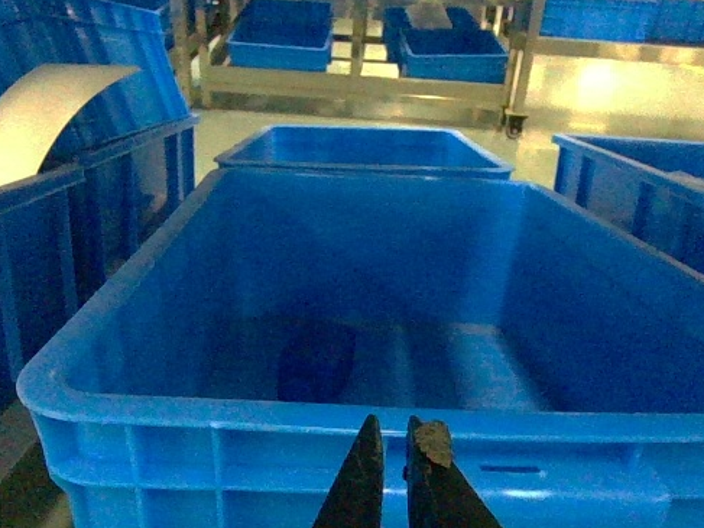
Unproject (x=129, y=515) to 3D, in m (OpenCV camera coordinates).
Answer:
(-0.076, 0.086, 0.192)

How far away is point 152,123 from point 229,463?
691mm

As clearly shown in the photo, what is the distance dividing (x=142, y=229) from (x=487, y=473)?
2.283 feet

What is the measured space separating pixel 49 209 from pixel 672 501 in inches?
19.64

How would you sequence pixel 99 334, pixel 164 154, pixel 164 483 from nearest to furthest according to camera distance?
pixel 164 483
pixel 99 334
pixel 164 154

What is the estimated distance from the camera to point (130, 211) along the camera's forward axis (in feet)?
2.363

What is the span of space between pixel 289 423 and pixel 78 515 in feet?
0.294

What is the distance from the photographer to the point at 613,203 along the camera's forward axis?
30.90 inches

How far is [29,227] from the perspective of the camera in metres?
0.471

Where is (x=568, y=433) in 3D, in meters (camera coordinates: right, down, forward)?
(0.067, 0.052, 0.177)

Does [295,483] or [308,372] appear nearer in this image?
[295,483]

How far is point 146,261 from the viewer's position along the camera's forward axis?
310mm

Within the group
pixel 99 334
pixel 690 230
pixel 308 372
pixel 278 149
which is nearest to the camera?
pixel 99 334

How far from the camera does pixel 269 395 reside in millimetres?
476

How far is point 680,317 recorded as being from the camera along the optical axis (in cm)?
33.4

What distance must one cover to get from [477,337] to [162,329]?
36.1 centimetres

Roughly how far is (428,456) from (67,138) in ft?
1.994

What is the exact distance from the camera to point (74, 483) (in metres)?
0.189

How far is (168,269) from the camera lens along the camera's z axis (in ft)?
1.099

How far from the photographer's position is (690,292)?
0.328 m

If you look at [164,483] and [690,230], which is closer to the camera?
[164,483]

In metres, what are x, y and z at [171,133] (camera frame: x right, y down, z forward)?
(-0.260, -0.186, 0.852)
